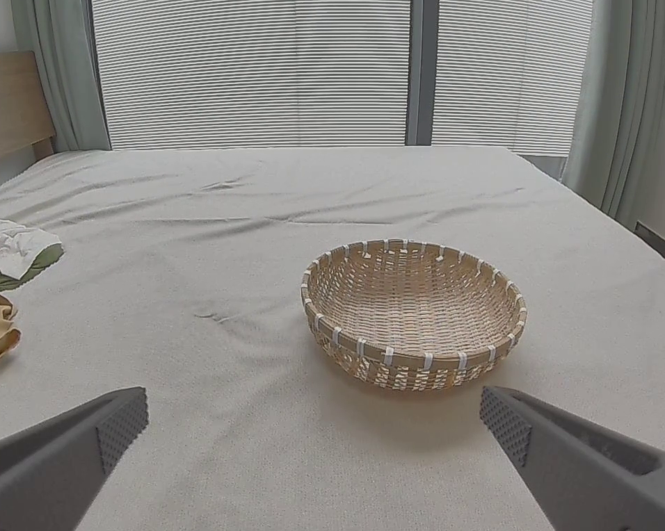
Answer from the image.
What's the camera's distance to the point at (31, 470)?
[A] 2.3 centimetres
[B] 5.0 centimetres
[B]
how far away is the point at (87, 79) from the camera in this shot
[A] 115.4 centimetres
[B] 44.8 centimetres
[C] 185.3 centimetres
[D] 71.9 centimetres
[A]
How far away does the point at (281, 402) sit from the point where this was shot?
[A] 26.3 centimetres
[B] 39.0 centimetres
[B]
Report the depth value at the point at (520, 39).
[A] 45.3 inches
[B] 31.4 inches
[A]
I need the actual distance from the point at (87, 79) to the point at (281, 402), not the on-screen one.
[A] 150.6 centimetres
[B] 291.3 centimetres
[A]
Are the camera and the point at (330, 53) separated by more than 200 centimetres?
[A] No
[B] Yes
[A]
